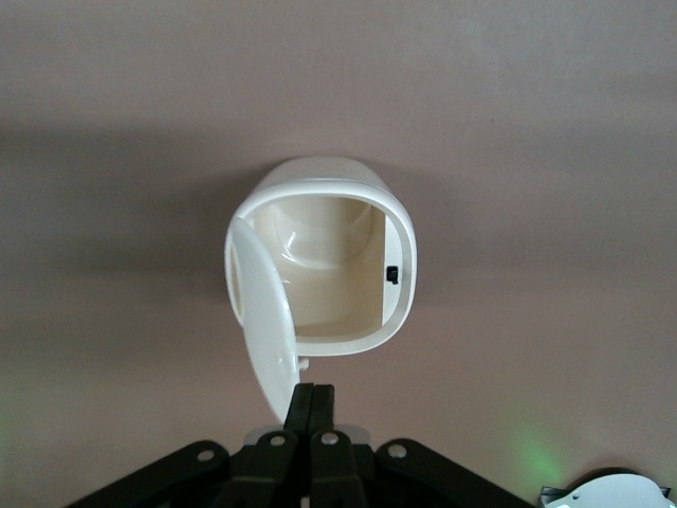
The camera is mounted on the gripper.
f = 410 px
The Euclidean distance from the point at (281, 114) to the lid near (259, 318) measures 189 mm.
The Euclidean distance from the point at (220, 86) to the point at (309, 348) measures 237 mm.
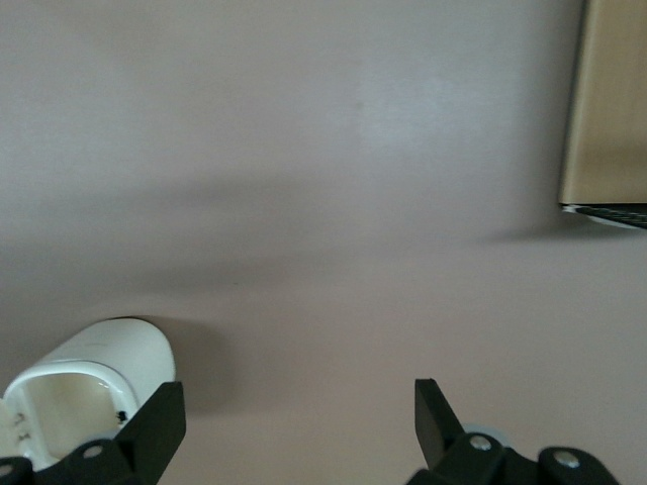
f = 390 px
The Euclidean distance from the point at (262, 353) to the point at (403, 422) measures 230 mm.
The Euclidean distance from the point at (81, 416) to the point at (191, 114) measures 360 mm.
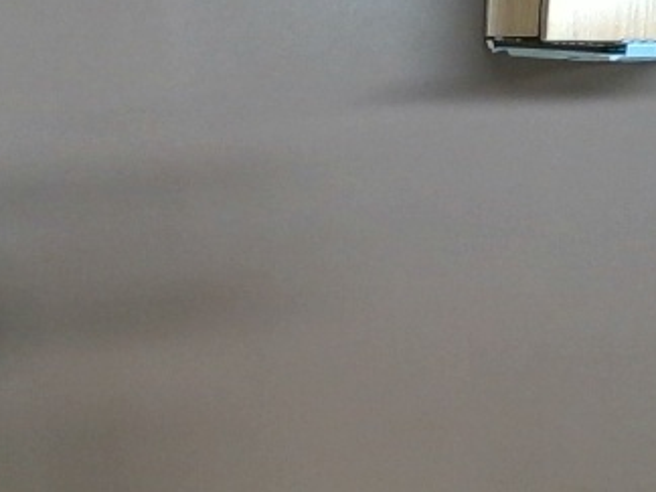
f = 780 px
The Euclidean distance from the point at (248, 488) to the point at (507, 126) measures 389 mm.
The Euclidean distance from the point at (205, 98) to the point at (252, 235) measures 118 mm.
